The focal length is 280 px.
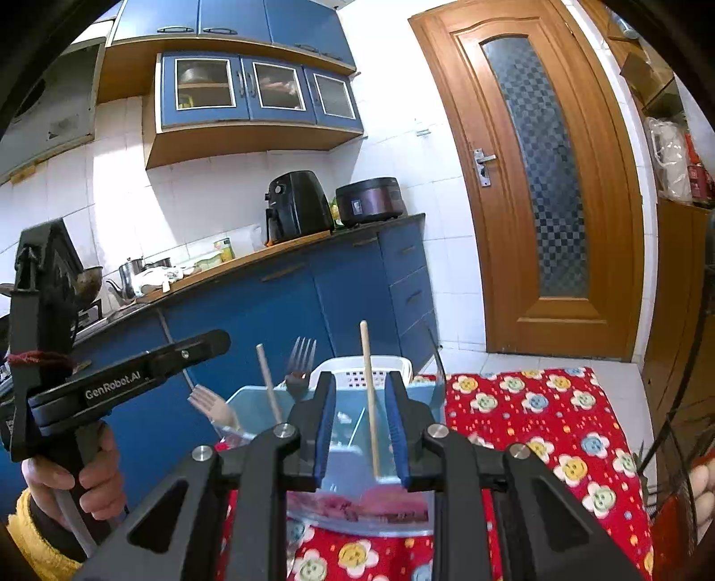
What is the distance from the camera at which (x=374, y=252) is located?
1.091 metres

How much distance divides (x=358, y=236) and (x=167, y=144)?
0.838 m

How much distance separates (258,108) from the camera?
82.8 centimetres

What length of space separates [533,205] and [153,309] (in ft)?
4.641

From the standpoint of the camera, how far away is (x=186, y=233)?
3.138 ft

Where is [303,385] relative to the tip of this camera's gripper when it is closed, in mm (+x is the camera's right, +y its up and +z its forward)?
(-49, -28, 98)

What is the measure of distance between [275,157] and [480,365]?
156.1 cm

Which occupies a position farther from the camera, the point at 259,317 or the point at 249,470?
the point at 259,317

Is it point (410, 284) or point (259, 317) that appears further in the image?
point (410, 284)

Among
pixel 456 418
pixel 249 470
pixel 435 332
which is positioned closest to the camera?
pixel 249 470

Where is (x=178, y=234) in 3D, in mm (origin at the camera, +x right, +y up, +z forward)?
(-746, 318, 932)

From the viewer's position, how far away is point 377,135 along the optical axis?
130.1 cm

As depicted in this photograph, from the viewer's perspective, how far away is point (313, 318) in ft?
2.837

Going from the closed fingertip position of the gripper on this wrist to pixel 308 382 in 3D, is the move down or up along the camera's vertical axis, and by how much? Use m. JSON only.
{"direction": "down", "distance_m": 0.025}

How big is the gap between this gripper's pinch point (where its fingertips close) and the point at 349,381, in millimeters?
268

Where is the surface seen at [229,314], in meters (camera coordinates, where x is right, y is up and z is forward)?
(-0.330, -0.011, 0.646)

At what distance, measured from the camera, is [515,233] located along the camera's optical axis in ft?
3.531

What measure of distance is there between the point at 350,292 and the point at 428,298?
0.630 meters

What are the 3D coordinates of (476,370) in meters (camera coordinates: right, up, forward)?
(0.614, -0.312, 1.312)

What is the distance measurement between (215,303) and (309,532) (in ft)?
1.842

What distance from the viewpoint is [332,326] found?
93.2cm

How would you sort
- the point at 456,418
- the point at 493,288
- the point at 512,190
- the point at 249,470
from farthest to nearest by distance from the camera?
the point at 493,288 → the point at 512,190 → the point at 456,418 → the point at 249,470

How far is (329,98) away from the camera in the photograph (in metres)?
1.106

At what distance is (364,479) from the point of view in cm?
16.1

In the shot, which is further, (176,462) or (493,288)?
(493,288)

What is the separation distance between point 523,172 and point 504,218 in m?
0.242

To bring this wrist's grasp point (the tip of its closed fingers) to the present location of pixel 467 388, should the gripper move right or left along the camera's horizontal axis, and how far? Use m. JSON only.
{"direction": "right", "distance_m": 0.164}
